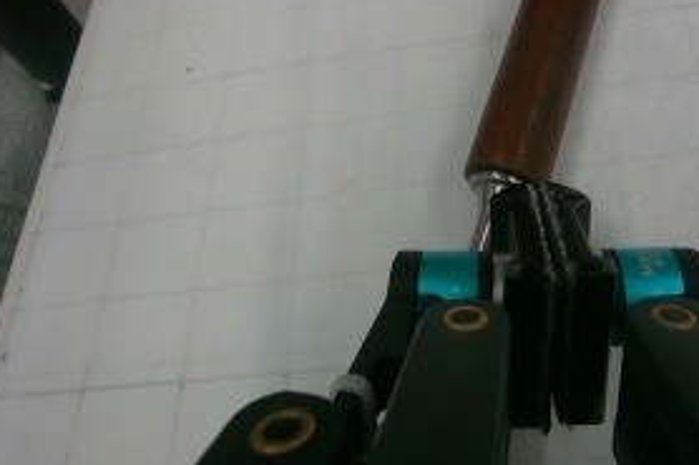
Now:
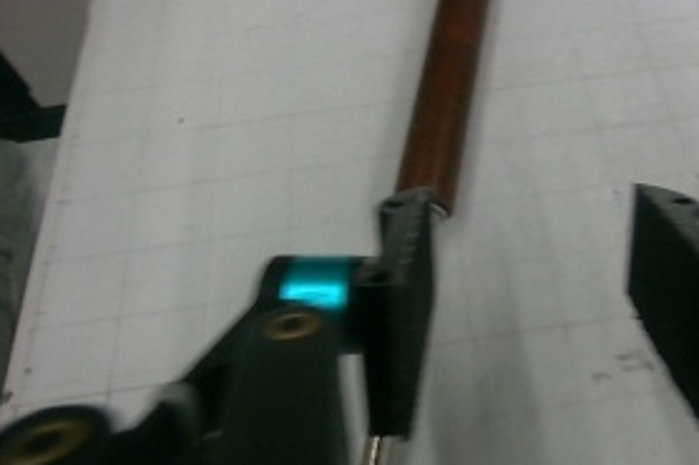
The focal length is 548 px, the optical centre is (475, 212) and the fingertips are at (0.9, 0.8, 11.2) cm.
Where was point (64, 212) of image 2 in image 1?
[58, 175]
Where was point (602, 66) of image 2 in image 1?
out of view
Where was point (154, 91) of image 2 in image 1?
[163, 37]
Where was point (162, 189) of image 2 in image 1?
[161, 150]
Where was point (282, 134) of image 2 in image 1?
[300, 84]
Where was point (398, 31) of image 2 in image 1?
out of view
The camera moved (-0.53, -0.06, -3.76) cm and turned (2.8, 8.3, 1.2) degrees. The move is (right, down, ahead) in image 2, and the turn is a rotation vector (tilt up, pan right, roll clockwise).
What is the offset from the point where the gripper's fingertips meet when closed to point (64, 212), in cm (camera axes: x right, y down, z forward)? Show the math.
Same point in image 1: (58, 175)
Lens distortion: small
Without the rotation = (58, 175) rotated by (-2.8, -8.3, -1.2) degrees = (-84, 209)
Shift in x = -84 − 64 = -148 px
Pixels from centre = -84 − 475 = -559 px
Depth = (focal length × move right − pixels from centre × move ahead) / shift = (548 × (-0.53) − (-559) × (-3.76)) / (-148) = (-290.44 − 2101.84) / (-148) = -2392.28 / (-148) = 16.2 cm
Right of the camera = (x − centre x) × depth / focal length = (64 − 475) × 16.2 / 548 = -12.2 cm
Down from the camera = (y − centre y) × depth / focal length = (212 − 212) × 16.2 / 548 = 0.0 cm
From the fingertips = (right, down, depth) − fingertips = (-12.2, 0.0, 16.2) − (0.9, 0.8, 11.2) = (-13.1, -0.8, 5.0) cm
Would the fingertips close on that exact spot? no
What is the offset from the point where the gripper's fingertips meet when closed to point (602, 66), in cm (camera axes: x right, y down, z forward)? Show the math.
Same point in image 1: out of view, so can't triangulate
Depth ≈ 18.2 cm
Right of the camera = (x − centre x) × depth / focal length = (602 − 475) × 18.2 / 548 = 4.2 cm
Down from the camera = (y − centre y) × depth / focal length = (66 − 212) × 18.2 / 548 = -4.8 cm
From the fingertips = (right, down, depth) − fingertips = (4.2, -4.8, 18.2) − (0.9, 0.8, 11.2) = (3.3, -5.6, 7.0) cm
Would the fingertips close on that exact spot? no
